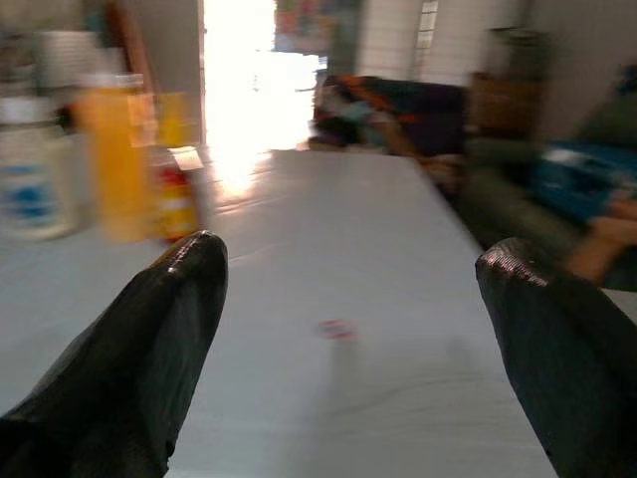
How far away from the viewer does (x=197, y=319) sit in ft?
0.264

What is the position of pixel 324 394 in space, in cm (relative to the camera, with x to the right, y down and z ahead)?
(0.4, 9.9, 24.8)

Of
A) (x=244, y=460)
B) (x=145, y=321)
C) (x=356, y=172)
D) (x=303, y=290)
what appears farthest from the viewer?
(x=356, y=172)

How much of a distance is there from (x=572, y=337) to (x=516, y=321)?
17mm

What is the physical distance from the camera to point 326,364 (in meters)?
0.271

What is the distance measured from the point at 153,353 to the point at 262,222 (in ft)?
1.394

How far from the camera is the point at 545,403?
7.3 cm

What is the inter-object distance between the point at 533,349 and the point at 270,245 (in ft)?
1.183

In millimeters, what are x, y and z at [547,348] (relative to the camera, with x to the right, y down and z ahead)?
(41, 20, 72)

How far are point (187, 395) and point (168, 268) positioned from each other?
0.025m

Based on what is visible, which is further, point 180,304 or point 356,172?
point 356,172

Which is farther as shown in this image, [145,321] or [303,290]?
[303,290]

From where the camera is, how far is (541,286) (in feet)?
0.245

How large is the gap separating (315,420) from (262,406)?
1.24 inches

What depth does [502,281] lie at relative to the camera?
0.292 feet

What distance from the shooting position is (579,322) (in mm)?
66

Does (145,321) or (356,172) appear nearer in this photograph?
(145,321)

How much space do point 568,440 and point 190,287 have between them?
7.1 cm

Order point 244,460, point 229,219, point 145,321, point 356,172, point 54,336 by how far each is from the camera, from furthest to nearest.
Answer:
point 356,172 > point 229,219 > point 54,336 > point 244,460 > point 145,321

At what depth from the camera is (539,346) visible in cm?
7.4

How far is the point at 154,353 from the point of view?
63 millimetres

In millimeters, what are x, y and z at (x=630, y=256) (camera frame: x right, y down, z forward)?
(723, 51, 929)

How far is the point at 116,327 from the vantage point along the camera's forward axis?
6.2 cm
